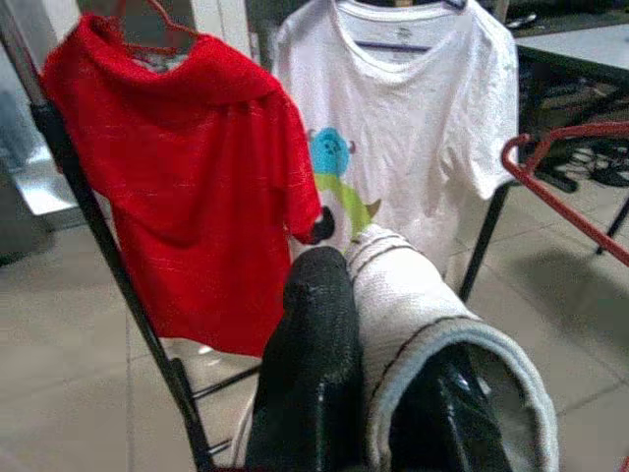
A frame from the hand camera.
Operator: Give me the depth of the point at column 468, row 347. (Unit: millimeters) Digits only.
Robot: 64
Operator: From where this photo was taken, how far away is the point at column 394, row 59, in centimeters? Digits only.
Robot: 59.4
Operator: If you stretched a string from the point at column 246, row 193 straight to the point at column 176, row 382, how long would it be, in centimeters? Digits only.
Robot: 46.1
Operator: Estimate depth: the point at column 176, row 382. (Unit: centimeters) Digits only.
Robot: 77.7
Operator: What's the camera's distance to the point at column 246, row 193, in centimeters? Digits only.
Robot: 52.1
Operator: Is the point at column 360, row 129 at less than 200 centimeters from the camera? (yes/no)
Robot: yes
